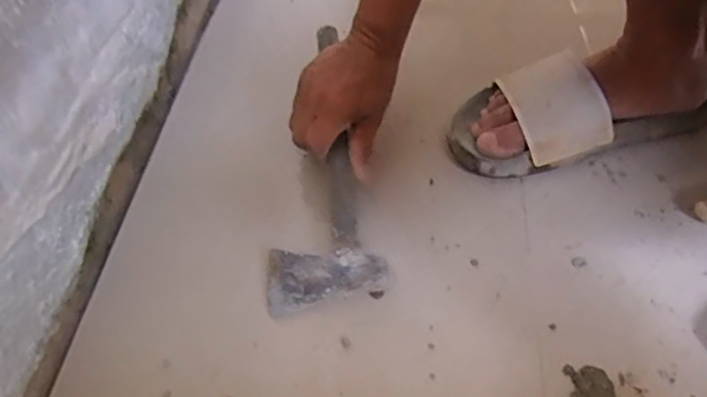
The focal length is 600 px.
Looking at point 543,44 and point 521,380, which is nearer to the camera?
point 521,380

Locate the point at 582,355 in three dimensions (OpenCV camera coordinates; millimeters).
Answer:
(166, 114, 436)

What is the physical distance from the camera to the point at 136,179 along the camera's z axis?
0.558 m

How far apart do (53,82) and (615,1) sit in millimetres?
611

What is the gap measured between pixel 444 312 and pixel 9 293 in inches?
11.63

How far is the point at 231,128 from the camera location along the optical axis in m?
0.630

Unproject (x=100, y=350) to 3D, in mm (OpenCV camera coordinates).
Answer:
(-189, 114, 449)

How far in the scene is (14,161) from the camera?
0.360 metres

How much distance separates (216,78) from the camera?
663 mm

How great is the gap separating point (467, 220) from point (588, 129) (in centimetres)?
13.6

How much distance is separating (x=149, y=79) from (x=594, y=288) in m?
0.419

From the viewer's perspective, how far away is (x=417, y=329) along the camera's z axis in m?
0.454

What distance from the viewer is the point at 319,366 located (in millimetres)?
442

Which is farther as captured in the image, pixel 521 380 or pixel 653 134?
pixel 653 134

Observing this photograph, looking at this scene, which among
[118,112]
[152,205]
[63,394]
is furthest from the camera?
[152,205]

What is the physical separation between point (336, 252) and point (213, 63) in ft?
1.031

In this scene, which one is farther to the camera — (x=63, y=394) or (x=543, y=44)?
(x=543, y=44)

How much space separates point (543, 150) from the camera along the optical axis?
0.530 metres

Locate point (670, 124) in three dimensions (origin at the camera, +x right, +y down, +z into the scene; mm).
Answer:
(292, -68, 555)

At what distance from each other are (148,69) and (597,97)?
0.396 meters

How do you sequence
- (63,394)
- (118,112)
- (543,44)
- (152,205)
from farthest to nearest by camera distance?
(543,44) > (152,205) > (118,112) > (63,394)

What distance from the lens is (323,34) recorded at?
57.6 cm

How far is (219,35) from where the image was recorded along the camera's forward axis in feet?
2.286
